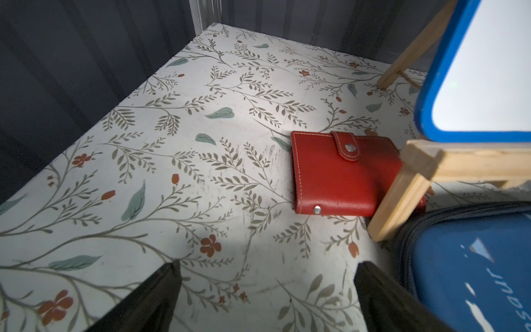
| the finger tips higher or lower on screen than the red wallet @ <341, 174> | lower |
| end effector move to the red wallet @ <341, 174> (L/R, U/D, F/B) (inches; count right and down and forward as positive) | [2.5, -0.4, 2.9] |
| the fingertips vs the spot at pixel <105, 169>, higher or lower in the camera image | lower |
